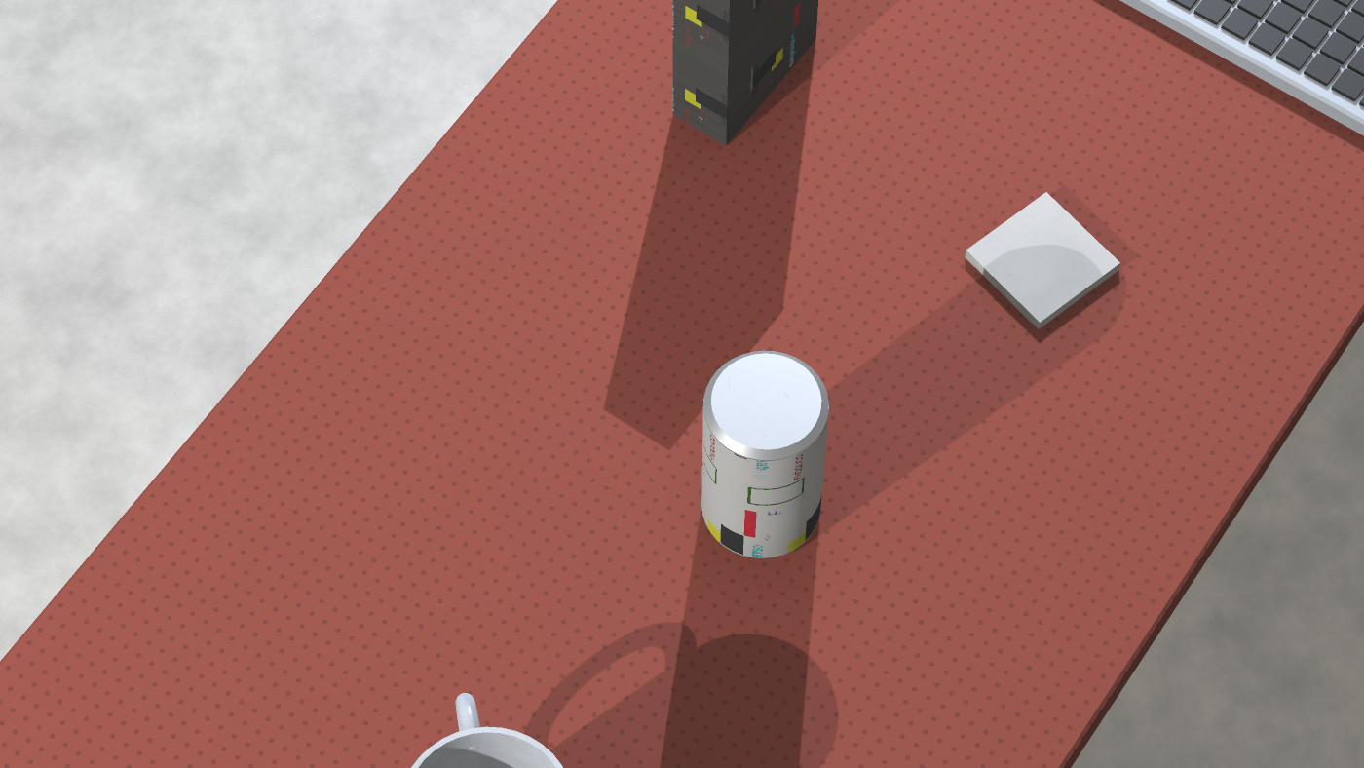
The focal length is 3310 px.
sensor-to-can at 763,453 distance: 6 feet
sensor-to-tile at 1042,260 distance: 6 feet
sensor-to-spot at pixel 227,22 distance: 9 feet
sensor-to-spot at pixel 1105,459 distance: 6 feet
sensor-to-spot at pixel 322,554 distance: 6 feet
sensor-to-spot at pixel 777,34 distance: 6 feet
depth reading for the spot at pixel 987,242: 6 feet
